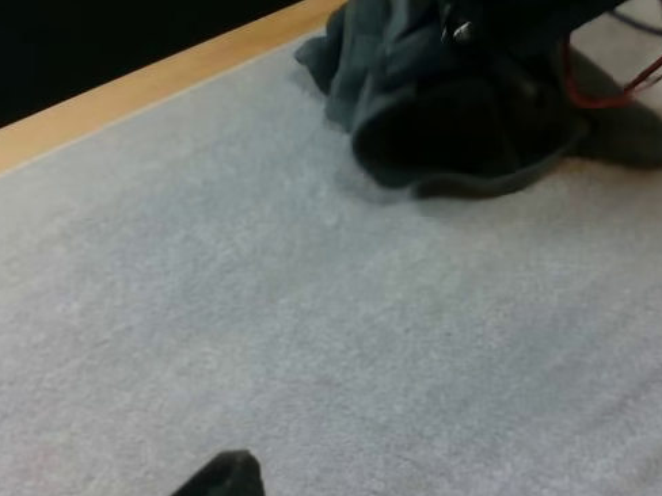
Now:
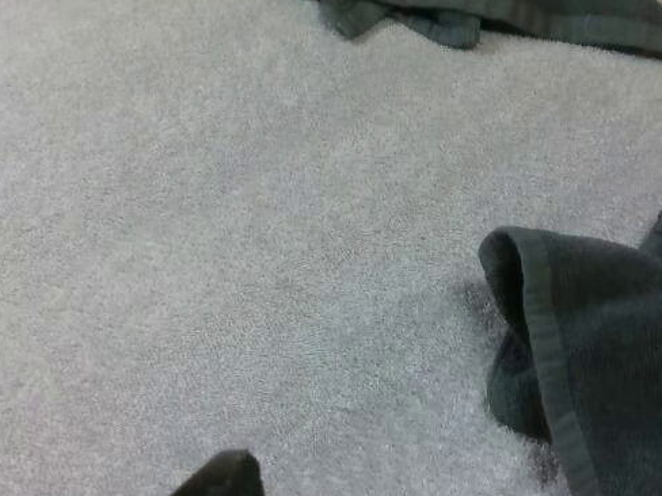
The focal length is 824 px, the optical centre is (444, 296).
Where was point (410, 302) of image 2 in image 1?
[437, 392]
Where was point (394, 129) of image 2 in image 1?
[421, 240]
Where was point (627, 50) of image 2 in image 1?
[633, 160]
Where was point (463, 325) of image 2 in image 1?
[486, 411]
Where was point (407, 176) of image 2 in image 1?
[434, 280]
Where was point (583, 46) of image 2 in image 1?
[592, 159]
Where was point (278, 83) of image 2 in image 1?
[319, 206]
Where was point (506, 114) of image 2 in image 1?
[523, 221]
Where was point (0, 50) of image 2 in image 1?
[81, 191]
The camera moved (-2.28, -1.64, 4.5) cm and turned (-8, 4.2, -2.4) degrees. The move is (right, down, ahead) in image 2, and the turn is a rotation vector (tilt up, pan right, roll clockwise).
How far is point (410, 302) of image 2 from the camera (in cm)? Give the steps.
Match in image 1: (437, 392)
Lens distortion: small
Corrected for the turn = (437, 392) rotated by (8, -4.2, 2.4) degrees = (375, 275)
Shift in x = 375 - 410 = -35 px
Pixels from centre = 375 - 444 = -69 px
Depth = (focal length * move right - pixels from centre * move ahead) / shift = (824 * (-2.28) - (-69) * 4.5) / (-35) = (-1878.72 - (-310.5)) / (-35) = -1568.22 / (-35) = 44.8 cm
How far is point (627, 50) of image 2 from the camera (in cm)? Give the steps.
Match in image 1: (633, 160)
Lens distortion: small
Corrected for the turn = (633, 160) rotated by (8, -4.2, 2.4) degrees = (583, 48)
Shift in x = 583 - 627 = -44 px
Pixels from centre = 583 - 444 = 139 px
Depth = (focal length * move right - pixels from centre * move ahead) / shift = (824 * (-2.28) - 139 * 4.5) / (-44) = (-1878.72 - 625.5) / (-44) = -2504.22 / (-44) = 56.9 cm
